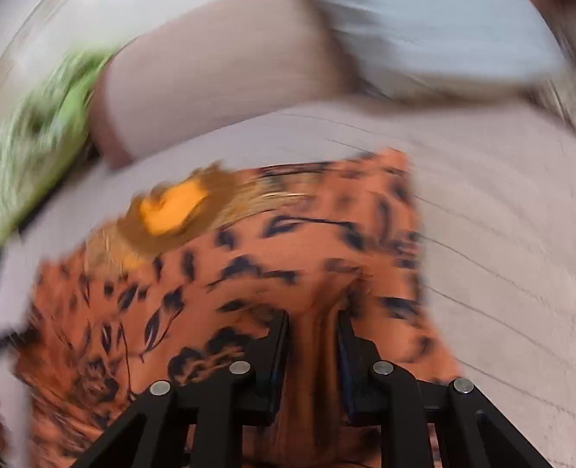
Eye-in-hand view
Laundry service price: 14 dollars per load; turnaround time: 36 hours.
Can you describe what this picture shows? A black gripper is at a piece of rust-orange clothing with a dark leaf-like print, lying on a pale quilted surface with cushions or pillows behind it.
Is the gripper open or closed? Mostly closed, with a narrow gap
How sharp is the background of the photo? Soft and blurry
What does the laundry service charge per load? The laundry service charges 14 dollars per load.
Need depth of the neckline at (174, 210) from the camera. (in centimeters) 24.8cm
